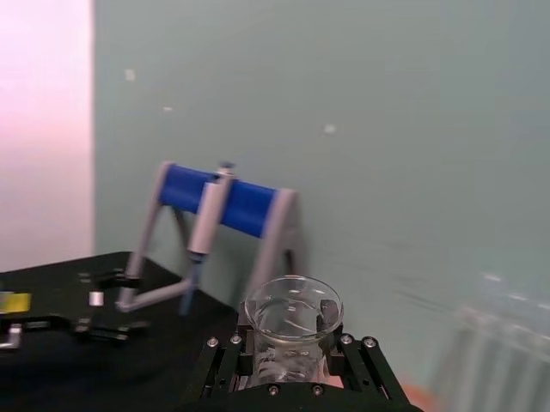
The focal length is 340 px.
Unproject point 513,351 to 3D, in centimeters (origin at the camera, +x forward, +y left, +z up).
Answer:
(36.0, -25.8, -15.6)

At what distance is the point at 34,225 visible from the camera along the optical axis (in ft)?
3.143

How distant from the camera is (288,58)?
20.79 inches

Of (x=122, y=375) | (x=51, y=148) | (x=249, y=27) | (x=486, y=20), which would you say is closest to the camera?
(x=486, y=20)

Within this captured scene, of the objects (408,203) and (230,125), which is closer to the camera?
(408,203)

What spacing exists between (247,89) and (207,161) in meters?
0.167

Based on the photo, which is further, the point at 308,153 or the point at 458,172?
the point at 308,153

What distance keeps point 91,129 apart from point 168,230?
455 millimetres

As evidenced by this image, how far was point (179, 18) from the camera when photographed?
2.289 ft

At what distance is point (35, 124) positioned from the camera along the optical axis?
2.956 feet

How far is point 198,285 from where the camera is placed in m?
0.722

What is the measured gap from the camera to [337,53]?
47.3cm

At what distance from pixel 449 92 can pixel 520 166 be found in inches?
4.38

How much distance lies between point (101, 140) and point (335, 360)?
1.022 meters

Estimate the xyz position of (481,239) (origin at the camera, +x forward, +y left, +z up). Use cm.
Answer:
(37.3, -23.2, -3.7)

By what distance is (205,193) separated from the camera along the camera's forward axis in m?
0.487

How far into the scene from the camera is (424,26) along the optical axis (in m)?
0.397

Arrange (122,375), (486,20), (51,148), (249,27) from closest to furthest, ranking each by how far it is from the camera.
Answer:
(486,20), (122,375), (249,27), (51,148)

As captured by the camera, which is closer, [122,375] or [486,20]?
[486,20]

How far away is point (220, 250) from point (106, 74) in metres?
0.624

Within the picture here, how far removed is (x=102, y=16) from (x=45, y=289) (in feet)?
2.751

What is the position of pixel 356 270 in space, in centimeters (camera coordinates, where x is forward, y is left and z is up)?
(48.2, -11.9, -9.2)

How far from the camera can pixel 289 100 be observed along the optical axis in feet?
1.749
